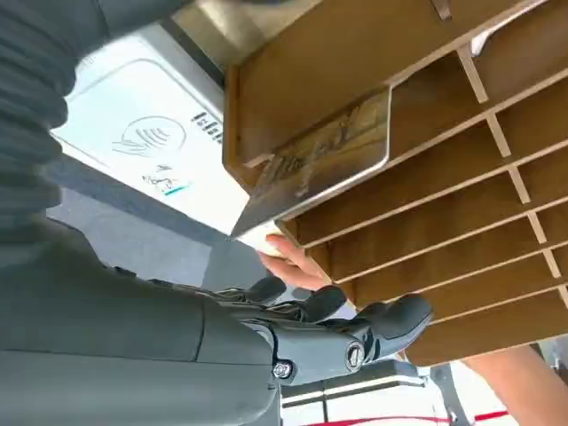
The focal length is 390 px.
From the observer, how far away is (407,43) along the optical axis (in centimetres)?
13.5

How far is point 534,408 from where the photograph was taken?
0.569m

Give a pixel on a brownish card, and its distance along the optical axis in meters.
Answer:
[323,160], 0.117 meters

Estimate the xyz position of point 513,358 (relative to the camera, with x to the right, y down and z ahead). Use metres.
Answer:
(0.365, 0.233, 0.577)

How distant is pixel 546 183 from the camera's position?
15.4cm

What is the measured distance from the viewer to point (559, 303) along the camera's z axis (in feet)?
0.645

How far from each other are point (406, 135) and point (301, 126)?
0.043 metres

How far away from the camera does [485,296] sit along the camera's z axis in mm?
196

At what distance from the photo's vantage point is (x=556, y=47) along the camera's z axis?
0.125 m

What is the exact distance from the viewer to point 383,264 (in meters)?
0.189

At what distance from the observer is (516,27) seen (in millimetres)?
137

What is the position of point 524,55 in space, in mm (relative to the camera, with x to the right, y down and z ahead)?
(87, -57, 131)

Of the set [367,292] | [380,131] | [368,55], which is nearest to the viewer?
[380,131]

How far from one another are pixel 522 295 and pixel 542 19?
129 mm

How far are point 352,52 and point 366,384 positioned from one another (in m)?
5.818

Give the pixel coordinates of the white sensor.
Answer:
(147,143)

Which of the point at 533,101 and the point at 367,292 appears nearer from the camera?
the point at 533,101

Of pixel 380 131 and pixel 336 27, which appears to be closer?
pixel 380 131

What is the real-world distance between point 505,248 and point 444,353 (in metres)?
0.083

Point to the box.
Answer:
(508, 214)
